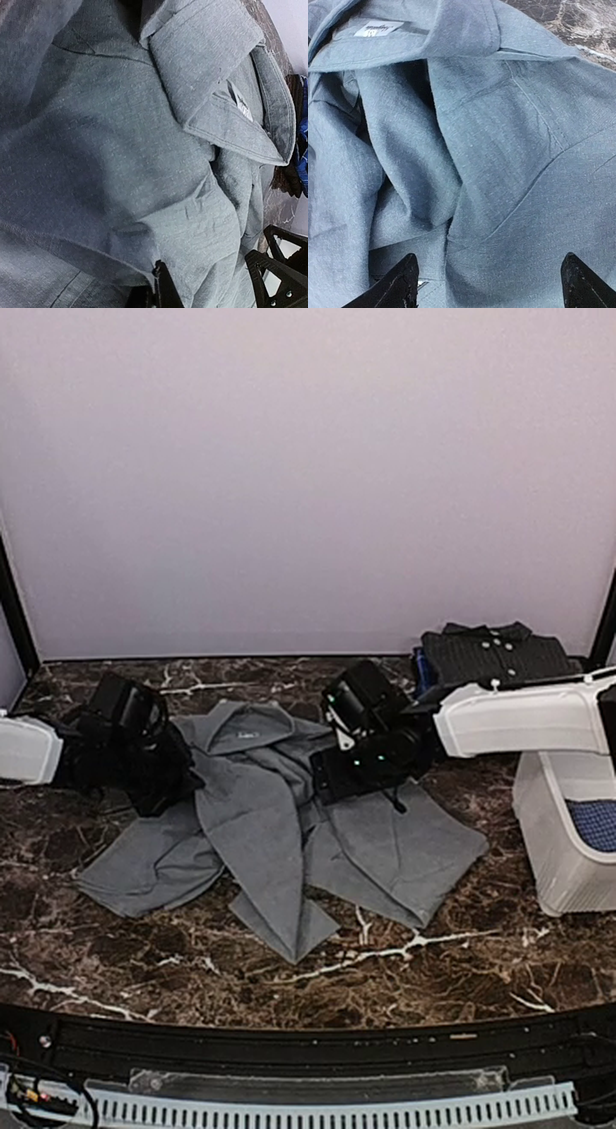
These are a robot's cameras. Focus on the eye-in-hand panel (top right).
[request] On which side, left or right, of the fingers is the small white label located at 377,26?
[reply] Left
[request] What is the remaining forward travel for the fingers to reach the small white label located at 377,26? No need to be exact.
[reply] 4 inches
